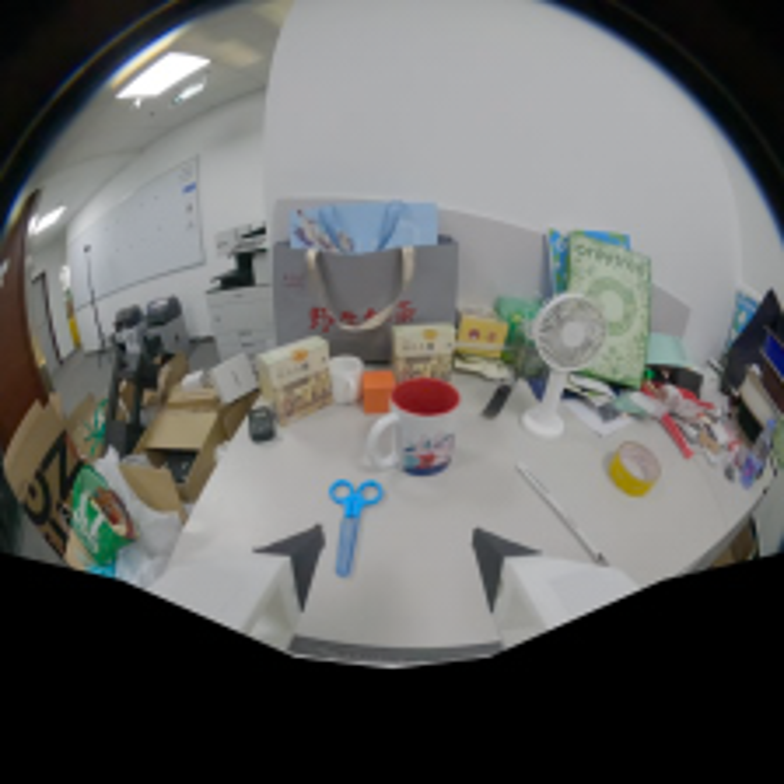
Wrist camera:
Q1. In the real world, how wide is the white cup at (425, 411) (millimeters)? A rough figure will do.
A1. 73 mm.

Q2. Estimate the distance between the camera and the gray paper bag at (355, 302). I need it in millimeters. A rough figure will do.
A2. 478 mm.

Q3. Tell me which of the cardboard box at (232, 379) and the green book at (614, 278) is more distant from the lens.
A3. The cardboard box.

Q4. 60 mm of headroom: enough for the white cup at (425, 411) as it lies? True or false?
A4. False.

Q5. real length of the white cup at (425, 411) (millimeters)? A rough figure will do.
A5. 108 mm.

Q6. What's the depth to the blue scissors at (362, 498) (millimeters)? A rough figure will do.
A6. 330 mm.

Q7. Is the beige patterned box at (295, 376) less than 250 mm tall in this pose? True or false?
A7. True.

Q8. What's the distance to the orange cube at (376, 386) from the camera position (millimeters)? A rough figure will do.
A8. 450 mm.

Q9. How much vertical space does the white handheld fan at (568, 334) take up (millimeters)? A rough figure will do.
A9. 199 mm.

